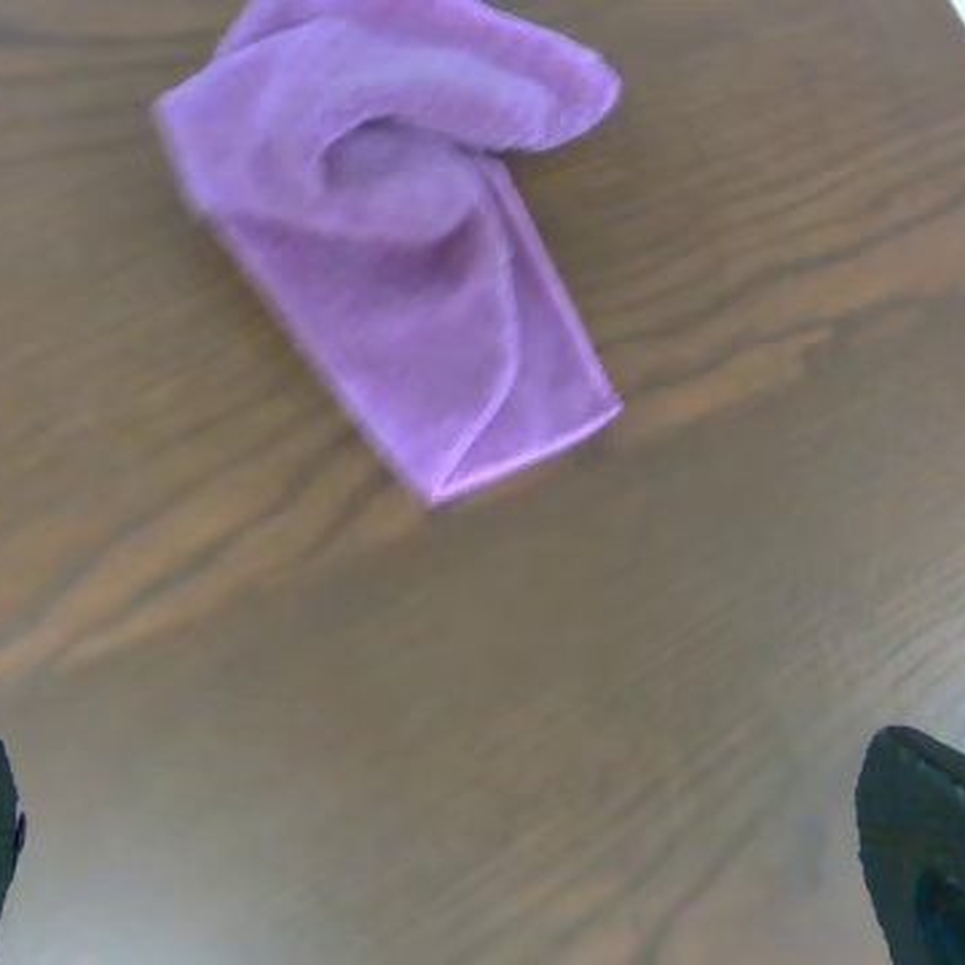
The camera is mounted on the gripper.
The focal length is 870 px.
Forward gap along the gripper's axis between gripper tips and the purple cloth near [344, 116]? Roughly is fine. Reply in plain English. The purple cloth near [344, 116] lies ahead of the gripper tips, along the gripper axis, by 0.26 m.
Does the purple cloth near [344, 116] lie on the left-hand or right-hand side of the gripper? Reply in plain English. Compared with the jaws, the purple cloth near [344, 116] is off to the left.
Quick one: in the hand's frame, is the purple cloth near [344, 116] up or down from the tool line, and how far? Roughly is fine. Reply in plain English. The gripper's vertical error to the purple cloth near [344, 116], expressed in its own frame, is 0.06 m up.
